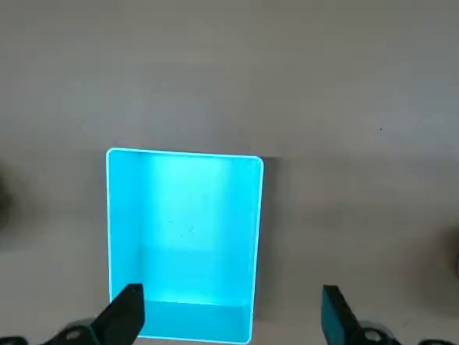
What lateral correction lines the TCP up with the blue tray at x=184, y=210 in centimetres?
12.5 centimetres left.
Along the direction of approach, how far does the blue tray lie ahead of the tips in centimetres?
Around 41.5 centimetres.
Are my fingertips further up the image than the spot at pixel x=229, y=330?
Yes.
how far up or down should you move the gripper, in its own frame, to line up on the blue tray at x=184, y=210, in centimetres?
3.8 centimetres down.
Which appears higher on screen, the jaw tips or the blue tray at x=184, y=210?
The blue tray at x=184, y=210.
